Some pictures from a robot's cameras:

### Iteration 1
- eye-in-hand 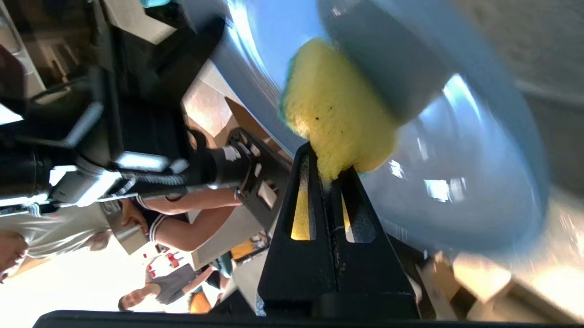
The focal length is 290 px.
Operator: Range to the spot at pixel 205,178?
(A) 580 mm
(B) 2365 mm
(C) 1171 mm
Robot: (A) 580 mm
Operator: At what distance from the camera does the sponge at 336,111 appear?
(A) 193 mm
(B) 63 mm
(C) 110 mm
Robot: (C) 110 mm
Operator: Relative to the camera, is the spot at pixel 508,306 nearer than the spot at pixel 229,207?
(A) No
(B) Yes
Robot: (B) Yes
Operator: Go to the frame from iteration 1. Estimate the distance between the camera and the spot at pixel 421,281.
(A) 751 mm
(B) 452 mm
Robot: (B) 452 mm
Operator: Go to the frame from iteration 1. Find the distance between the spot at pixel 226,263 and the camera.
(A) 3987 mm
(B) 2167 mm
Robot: (B) 2167 mm

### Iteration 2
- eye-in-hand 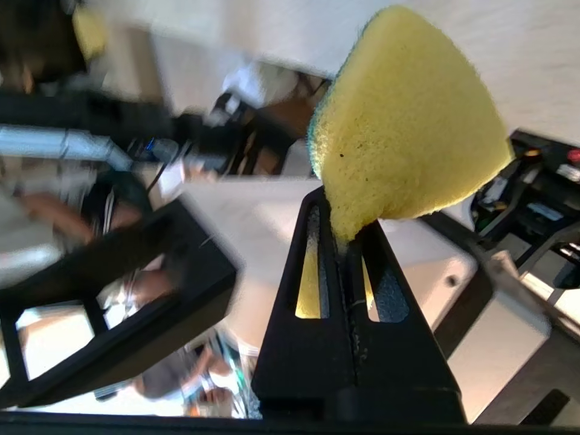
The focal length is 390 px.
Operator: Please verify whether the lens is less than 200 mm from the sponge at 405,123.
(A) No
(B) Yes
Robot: (B) Yes
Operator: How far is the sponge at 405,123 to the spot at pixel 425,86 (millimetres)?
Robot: 13 mm

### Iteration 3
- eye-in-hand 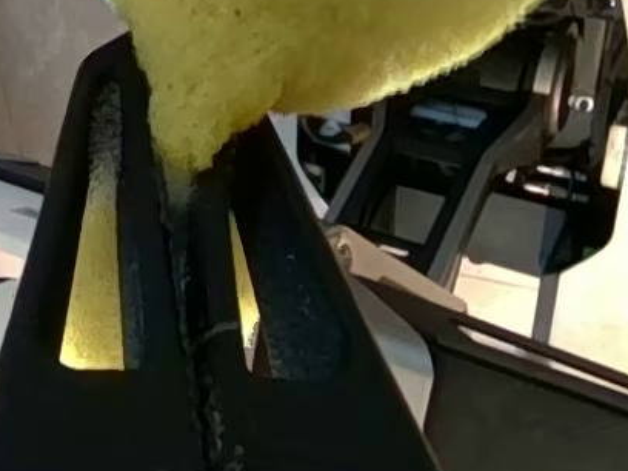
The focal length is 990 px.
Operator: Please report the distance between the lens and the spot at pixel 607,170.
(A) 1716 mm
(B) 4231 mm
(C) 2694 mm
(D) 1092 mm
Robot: (D) 1092 mm
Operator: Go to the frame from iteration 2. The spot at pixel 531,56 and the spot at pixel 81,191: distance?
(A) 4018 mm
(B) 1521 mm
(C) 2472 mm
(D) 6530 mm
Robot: (B) 1521 mm
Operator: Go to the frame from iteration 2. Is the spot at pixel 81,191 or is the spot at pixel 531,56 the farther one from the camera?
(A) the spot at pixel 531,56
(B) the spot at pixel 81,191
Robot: (B) the spot at pixel 81,191
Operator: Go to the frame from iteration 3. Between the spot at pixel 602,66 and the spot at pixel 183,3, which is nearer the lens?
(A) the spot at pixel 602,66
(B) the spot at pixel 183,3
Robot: (B) the spot at pixel 183,3
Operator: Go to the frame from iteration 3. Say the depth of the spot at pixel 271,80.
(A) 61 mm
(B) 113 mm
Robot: (B) 113 mm
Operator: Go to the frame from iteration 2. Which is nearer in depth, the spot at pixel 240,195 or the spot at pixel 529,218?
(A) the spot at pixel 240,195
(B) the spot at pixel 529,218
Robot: (A) the spot at pixel 240,195
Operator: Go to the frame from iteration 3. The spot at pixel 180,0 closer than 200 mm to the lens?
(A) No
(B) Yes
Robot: (B) Yes
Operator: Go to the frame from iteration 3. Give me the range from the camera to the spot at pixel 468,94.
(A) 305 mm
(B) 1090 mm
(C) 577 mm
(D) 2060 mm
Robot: (B) 1090 mm
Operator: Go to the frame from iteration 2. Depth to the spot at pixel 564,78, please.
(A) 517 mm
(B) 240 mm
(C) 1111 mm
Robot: (B) 240 mm
